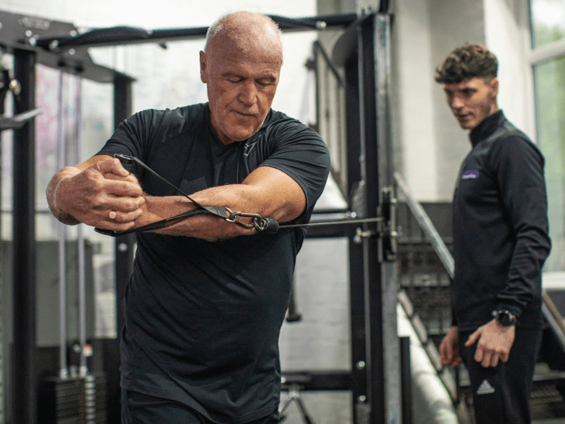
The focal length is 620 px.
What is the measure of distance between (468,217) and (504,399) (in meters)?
0.58

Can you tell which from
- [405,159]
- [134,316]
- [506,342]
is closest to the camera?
[134,316]

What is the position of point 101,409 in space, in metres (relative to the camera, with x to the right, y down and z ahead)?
(-0.96, 1.05, 3.32)

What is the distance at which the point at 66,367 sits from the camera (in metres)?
3.30

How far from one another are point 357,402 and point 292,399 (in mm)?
350

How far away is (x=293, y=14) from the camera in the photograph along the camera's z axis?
13.8 ft

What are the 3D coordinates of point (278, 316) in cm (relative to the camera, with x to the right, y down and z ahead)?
(-1, 23, 134)

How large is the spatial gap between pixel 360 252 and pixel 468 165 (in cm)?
117

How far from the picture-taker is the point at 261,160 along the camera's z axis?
1.37m

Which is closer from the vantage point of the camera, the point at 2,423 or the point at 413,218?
the point at 2,423

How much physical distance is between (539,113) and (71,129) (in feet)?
11.7

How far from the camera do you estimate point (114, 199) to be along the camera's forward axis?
3.42ft

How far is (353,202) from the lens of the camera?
308 centimetres

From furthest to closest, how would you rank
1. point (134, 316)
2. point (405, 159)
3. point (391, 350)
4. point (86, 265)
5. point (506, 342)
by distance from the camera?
point (405, 159), point (86, 265), point (391, 350), point (506, 342), point (134, 316)

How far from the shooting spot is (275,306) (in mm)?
1327

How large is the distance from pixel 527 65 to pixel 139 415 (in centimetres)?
467

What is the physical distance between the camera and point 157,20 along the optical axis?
415cm

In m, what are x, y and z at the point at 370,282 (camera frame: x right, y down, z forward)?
(0.40, 0.32, 2.78)

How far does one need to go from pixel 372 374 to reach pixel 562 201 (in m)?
2.67

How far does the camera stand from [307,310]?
4317mm

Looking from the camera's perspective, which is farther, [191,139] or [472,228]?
[472,228]

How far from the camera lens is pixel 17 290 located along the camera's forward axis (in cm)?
310

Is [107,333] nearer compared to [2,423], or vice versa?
[2,423]
